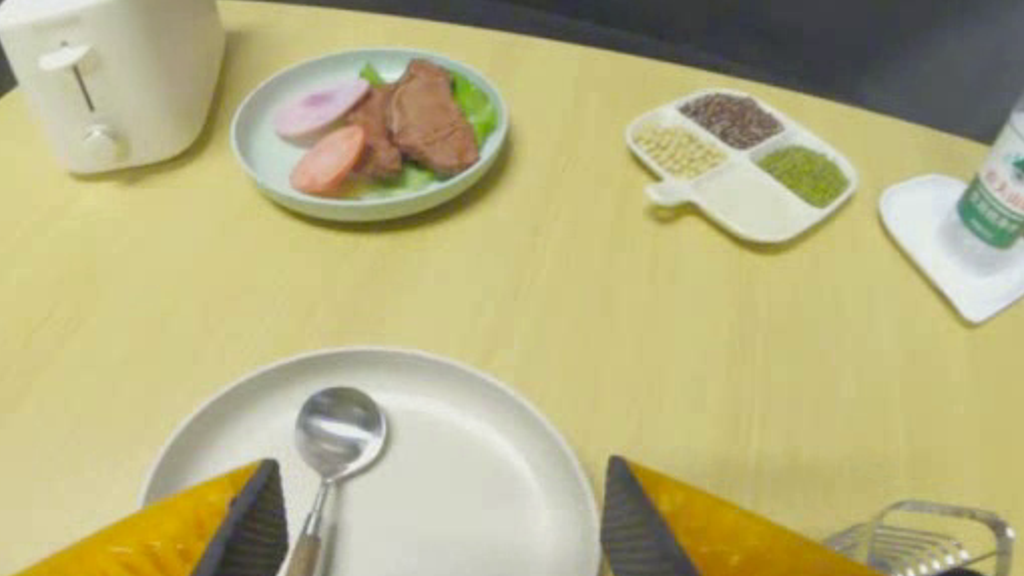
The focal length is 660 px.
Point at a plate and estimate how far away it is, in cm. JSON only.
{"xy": [284, 151], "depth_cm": 49.8}
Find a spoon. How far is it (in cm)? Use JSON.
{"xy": [338, 418], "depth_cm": 30.4}
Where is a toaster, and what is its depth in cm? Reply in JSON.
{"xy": [115, 37], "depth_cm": 39.1}
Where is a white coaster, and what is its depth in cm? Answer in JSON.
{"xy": [918, 201], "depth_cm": 42.4}
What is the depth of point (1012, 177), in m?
0.33
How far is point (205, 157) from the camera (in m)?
0.50
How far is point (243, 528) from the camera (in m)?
0.11
